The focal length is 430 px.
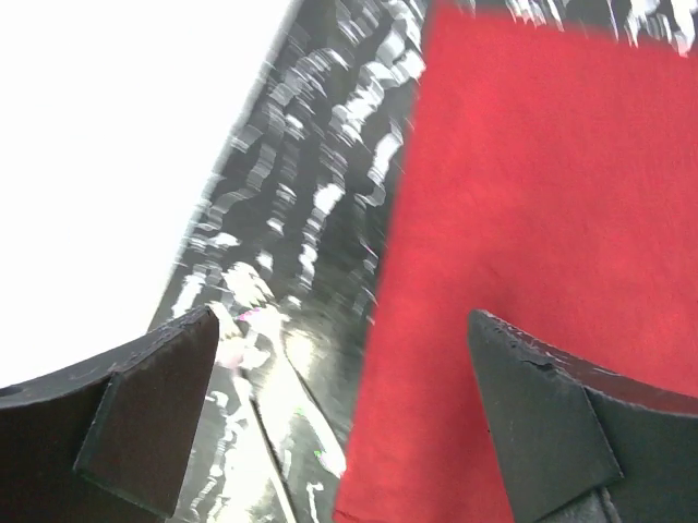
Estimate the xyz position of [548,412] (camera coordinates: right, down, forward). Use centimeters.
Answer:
(4.4, 3.3, 9.3)

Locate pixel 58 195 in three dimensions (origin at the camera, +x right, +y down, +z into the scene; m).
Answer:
(-0.234, -0.056, 0.337)

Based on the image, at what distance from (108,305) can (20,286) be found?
2.93 inches

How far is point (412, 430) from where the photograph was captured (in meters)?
0.353

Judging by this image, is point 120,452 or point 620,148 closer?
point 120,452

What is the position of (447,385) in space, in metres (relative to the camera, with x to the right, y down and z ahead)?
(0.082, 0.101, 0.359)

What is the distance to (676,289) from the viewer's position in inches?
14.47

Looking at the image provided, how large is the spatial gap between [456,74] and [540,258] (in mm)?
195

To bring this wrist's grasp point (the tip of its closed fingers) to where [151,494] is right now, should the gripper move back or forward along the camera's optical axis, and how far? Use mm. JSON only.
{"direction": "back", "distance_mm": 51}

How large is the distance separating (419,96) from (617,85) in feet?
0.627

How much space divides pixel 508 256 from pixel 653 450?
332mm

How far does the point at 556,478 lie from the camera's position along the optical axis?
9.0 cm

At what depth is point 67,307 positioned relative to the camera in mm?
373

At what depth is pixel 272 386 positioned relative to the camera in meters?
0.364

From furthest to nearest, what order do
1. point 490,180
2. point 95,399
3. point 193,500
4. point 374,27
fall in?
point 374,27
point 490,180
point 193,500
point 95,399

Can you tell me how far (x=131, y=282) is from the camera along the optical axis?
15.18 inches

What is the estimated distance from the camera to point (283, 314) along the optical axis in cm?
37.5

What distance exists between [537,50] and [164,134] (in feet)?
1.226

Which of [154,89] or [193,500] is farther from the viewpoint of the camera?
[154,89]

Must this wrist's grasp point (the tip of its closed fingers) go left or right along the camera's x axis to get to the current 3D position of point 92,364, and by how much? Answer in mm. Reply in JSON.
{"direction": "left", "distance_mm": 54}

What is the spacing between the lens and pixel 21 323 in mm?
333

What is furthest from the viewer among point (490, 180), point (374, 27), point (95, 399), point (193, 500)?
point (374, 27)

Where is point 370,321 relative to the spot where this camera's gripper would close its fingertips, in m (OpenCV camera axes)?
(0.019, 0.030, 0.222)

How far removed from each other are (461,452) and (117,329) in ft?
1.041

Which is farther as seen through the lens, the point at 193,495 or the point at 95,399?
the point at 193,495

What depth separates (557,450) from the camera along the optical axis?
0.292ft

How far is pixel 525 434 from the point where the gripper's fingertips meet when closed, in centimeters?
6.7
